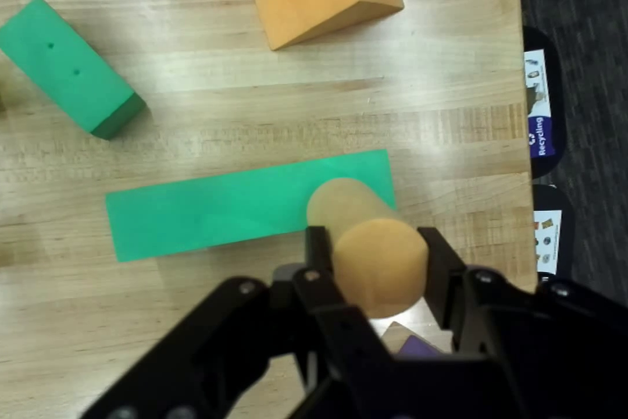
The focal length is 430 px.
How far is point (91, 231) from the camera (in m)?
0.288
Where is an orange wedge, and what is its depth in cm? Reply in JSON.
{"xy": [325, 18], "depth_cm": 26.6}
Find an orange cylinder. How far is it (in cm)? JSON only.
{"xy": [381, 267], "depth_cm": 14.9}
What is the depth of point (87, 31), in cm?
28.1
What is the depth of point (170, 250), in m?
0.221
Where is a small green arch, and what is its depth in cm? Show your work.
Location: (67, 67)
Endpoints: (46, 93), (91, 47)
Size in the image = √((91 − 46)² + (93 − 47)²) = 64 px
True size ≈ 3.7 cm
Depth = focal length × true size / size in the image = 430 × 3.7 / 64 = 24.9 cm
